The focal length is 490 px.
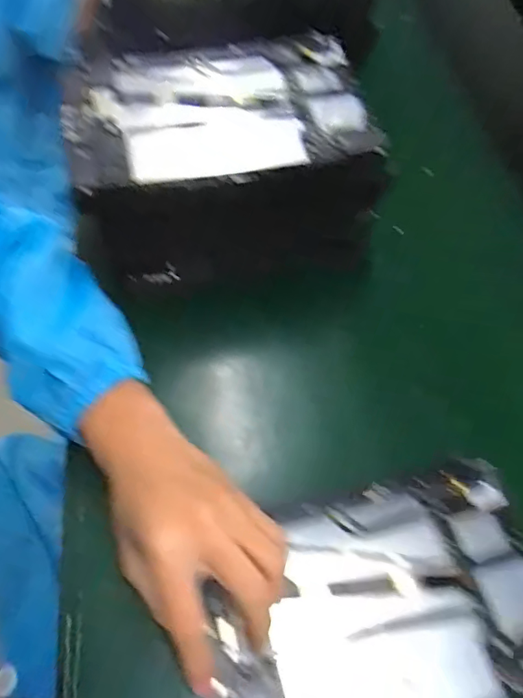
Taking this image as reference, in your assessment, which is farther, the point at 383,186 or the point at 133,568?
the point at 383,186

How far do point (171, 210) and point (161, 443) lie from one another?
0.17 m

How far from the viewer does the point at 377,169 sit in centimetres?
40.0

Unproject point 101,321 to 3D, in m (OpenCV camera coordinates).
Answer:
(-0.118, -0.020, 0.361)

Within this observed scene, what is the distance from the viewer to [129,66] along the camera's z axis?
42.4 cm

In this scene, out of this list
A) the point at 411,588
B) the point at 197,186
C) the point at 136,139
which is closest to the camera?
the point at 411,588

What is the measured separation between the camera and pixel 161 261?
43.4 centimetres

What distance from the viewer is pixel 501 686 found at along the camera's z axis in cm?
30.1

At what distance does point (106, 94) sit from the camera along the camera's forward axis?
1.340 feet

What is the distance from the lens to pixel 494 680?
0.30 m

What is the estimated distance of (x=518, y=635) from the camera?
0.32 metres

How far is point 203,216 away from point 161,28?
0.19 metres

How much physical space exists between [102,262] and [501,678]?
17.05 inches

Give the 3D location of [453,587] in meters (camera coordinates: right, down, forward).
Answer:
(0.131, 0.162, 0.331)

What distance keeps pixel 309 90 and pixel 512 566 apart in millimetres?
403

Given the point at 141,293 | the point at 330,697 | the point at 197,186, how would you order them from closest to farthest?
1. the point at 330,697
2. the point at 197,186
3. the point at 141,293

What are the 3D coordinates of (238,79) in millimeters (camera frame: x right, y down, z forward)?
(-20, -223, 428)

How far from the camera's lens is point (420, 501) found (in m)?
0.36

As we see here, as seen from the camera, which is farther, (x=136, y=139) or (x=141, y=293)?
(x=141, y=293)

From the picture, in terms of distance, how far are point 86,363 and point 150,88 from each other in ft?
0.78

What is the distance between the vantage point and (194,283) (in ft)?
1.53

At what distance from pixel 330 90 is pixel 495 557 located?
0.39 meters

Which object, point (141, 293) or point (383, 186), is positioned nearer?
point (383, 186)
